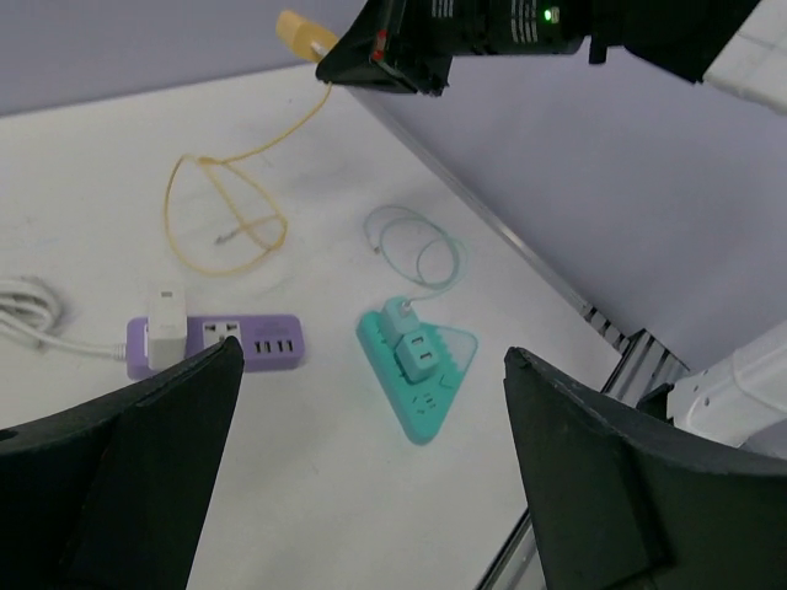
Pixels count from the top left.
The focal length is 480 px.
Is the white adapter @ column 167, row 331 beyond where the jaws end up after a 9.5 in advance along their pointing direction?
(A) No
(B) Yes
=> A
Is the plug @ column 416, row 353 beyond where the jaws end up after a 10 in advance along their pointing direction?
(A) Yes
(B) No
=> B
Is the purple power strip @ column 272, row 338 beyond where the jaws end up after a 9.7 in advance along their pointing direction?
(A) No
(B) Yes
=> A
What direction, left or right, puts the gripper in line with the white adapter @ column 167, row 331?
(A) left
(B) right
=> A
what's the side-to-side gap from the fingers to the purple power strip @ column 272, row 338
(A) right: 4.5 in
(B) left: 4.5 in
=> B
